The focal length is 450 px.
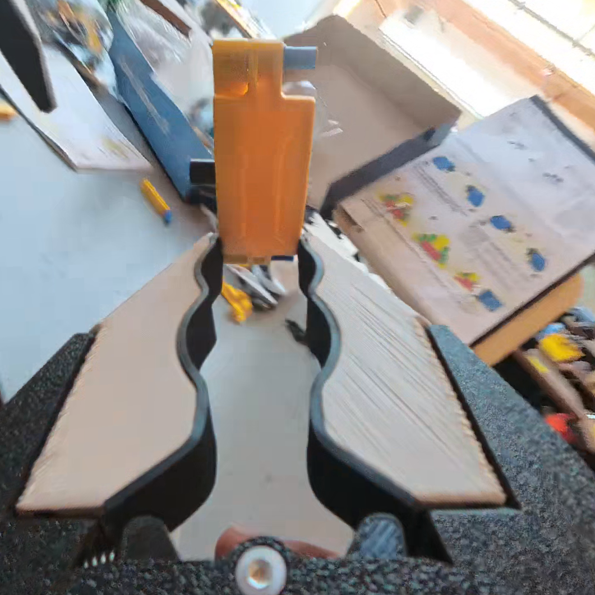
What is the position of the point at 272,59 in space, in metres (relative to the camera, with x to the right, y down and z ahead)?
(-0.006, -0.054, 0.101)

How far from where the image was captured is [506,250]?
0.700 meters

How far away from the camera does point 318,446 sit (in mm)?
74

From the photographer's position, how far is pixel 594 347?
16.771 feet

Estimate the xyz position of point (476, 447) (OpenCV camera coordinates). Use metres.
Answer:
(0.028, 0.023, 0.074)

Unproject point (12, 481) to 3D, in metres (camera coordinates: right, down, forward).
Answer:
(-0.042, 0.026, 0.063)

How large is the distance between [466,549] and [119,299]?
0.266m

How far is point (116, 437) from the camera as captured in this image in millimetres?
70

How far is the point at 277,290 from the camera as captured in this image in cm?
42.9

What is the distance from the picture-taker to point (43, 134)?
13.53 inches

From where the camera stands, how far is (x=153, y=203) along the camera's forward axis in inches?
16.12

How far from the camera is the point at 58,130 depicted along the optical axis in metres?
0.368

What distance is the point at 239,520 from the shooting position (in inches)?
9.45
